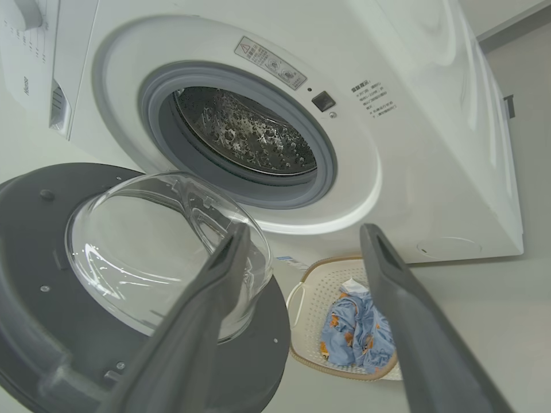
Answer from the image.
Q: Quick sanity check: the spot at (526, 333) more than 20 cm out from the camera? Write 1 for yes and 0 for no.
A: 1
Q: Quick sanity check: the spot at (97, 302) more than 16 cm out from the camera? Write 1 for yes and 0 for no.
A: 1
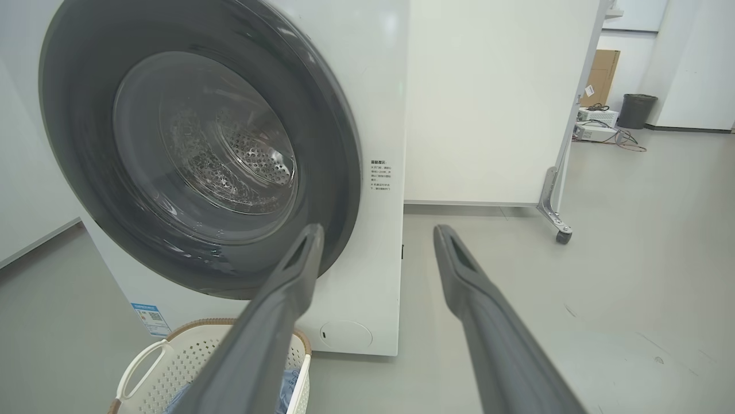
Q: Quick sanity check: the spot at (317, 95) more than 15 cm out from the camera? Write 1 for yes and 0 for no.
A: 1
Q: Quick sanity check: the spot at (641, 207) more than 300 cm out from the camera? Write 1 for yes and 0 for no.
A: 0
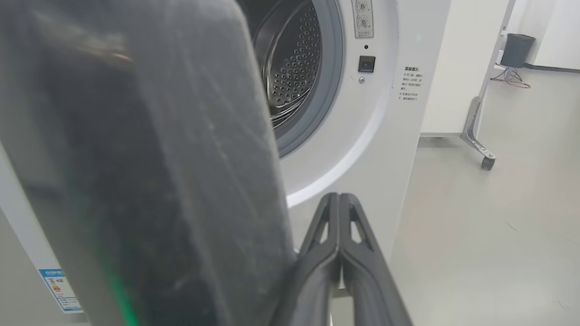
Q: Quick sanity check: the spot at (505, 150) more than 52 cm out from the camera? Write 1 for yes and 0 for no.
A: 1
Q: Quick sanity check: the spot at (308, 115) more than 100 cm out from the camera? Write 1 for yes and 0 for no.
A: 0
